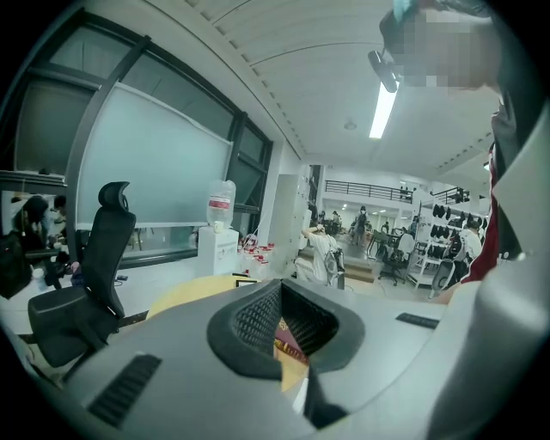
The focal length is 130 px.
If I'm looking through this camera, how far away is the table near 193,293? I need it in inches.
17.9

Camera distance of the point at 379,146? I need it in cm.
206.9

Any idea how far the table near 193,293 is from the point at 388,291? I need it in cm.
375.5

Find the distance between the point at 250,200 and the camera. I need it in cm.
256.4

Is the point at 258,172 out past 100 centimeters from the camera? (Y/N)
Y

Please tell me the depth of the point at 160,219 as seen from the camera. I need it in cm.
109.2

